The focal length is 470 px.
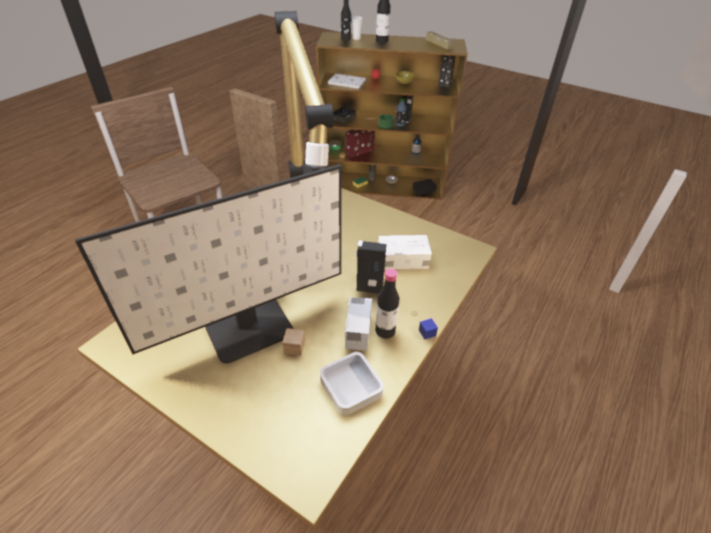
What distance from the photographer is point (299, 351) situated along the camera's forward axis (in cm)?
126.5

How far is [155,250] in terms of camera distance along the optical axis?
1.020 metres

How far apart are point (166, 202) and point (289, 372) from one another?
5.025ft

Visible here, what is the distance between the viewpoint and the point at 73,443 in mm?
1920

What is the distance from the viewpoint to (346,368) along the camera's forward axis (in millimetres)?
1248

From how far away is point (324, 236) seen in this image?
126.4 cm

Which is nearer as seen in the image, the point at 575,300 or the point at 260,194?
the point at 260,194

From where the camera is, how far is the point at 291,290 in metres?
1.323

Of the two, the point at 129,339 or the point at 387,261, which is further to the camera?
the point at 387,261

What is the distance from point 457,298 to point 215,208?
30.92 inches

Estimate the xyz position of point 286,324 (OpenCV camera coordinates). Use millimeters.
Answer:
(-198, 168, 1345)

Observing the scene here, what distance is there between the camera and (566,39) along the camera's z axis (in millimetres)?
2491

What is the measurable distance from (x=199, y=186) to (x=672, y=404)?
2530 millimetres

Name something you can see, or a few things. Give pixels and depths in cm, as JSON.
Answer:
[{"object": "block", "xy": [293, 342], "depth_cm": 124.9}, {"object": "box", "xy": [406, 251], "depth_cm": 150.5}, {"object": "monitor", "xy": [220, 265], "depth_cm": 113.9}]

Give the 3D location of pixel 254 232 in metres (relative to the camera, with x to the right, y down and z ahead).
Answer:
(-0.244, -0.083, 1.131)

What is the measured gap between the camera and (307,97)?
4.183ft

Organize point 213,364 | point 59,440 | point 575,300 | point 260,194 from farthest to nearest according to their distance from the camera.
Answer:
point 575,300 → point 59,440 → point 213,364 → point 260,194

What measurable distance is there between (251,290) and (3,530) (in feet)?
4.576
